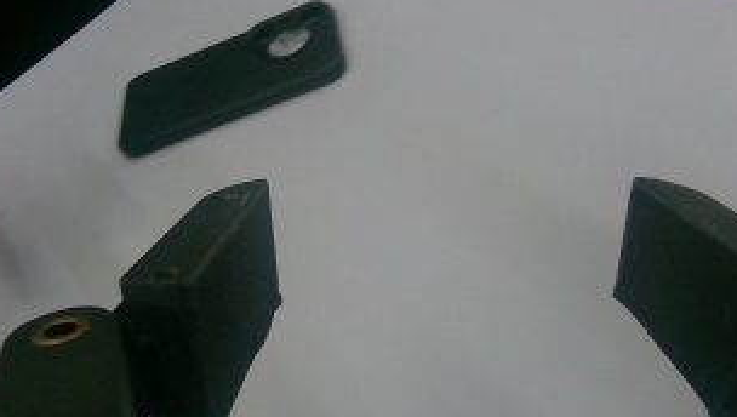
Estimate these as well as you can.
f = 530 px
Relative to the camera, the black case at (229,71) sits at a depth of 369 millimetres.
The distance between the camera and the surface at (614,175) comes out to 237 millimetres.
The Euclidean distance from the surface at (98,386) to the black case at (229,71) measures 335 millimetres.
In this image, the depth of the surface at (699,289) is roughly 79 millimetres.
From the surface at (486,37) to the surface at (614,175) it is 127 millimetres.
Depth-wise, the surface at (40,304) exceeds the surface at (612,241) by 102 millimetres.
